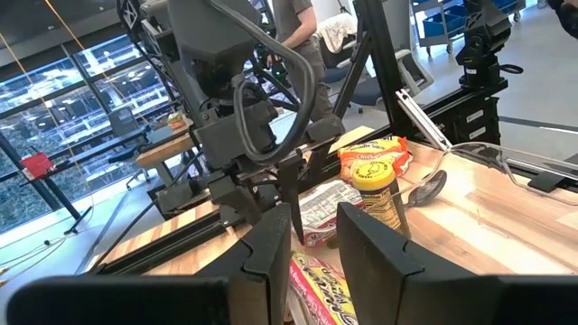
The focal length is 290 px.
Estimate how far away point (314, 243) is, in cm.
40.7
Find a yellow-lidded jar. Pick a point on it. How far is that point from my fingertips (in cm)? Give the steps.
Where the fingertips would meet: pixel (317, 216), depth ≈ 11.0 cm
Yellow-lidded jar: pixel (374, 180), depth ≈ 33.4 cm
Ahead = object depth − fingertip depth = 33.4 − 11.0 = 22.4 cm
Right of the fingertips ≈ 8.5 cm
Down from the fingertips ≈ -0.2 cm
Straight-line distance = √(ahead² + right² + down²) = √(22.4² + 8.5² + (-0.2)²) = 24.0 cm
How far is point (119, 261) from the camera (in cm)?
59.7
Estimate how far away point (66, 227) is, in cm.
391.3
